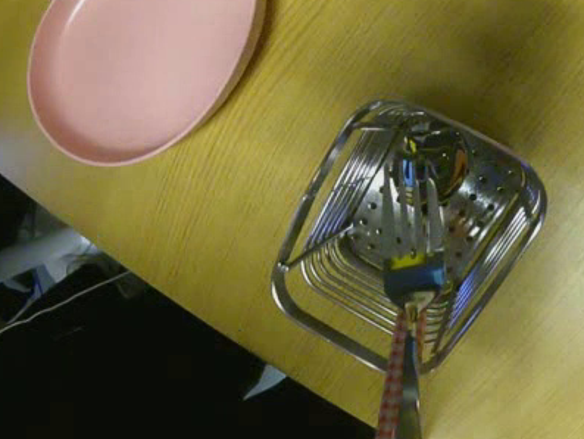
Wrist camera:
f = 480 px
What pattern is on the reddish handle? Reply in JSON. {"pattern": "checkered"}
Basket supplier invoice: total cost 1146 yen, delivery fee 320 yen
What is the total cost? The total cost is 1146 yen.
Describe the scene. A pink plate and a silver wire basket sit on a wooden-looking table, seen from above. A fork lies over the basket, with its handle toward the bottom of the view. Beyond the table's edge it is dark, with a pale cable visible.
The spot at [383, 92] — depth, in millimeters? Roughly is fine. 257
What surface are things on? They are on a light, yellowish wood-grain tabletop.
